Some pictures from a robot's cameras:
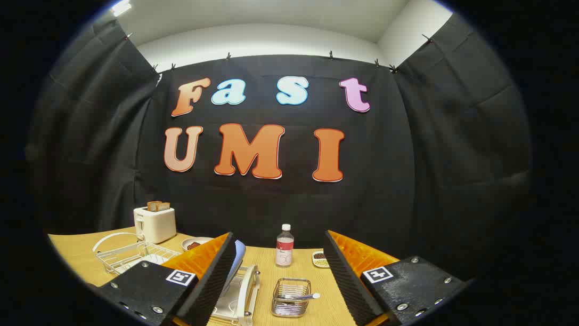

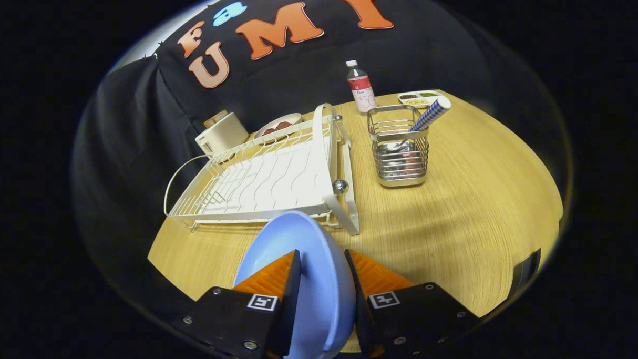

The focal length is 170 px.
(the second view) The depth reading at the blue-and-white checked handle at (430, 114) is 11.2 cm.
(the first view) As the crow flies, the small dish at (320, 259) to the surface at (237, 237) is 41.8 cm.
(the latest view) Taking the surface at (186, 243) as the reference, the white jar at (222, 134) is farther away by 23.7 cm.
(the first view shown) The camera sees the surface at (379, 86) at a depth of 86.7 cm.
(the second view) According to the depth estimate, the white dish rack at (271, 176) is 35.4 cm from the camera.
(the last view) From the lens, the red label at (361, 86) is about 36.8 cm away.
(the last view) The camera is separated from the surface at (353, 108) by 50.9 cm.
